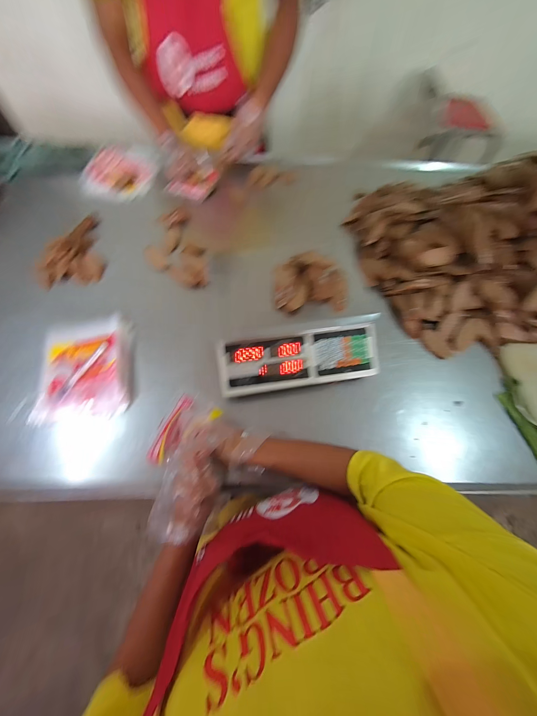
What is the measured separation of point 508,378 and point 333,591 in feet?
2.07

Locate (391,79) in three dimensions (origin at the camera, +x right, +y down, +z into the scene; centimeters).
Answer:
(69.8, -158.0, 135.8)

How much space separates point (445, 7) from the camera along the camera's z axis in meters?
1.10

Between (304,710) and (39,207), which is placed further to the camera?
(39,207)

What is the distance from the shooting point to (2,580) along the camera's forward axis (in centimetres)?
99.9

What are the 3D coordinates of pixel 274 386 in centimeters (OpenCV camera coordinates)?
(1.2, 5.9, 49.1)

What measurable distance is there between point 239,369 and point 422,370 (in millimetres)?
436

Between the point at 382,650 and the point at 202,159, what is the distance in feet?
3.56

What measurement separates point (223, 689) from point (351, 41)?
234.7cm

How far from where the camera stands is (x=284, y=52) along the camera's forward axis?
27.45 inches

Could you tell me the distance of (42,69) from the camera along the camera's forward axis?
1428 mm

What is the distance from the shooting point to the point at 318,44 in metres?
1.38

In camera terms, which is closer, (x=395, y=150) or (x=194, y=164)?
(x=194, y=164)

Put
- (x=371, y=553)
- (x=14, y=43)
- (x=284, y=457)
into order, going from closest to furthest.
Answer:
(x=371, y=553), (x=284, y=457), (x=14, y=43)

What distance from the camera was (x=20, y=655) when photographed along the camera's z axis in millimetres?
910

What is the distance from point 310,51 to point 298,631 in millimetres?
2375

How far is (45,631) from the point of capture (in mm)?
952

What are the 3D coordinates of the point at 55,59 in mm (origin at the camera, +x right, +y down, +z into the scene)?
(-1273, -1780, 1427)

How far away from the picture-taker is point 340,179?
3.408 ft

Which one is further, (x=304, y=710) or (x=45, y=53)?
(x=45, y=53)

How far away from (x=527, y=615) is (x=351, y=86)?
2275 millimetres

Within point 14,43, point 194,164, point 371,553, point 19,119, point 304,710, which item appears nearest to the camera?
point 304,710

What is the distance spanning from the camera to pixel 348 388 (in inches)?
20.33
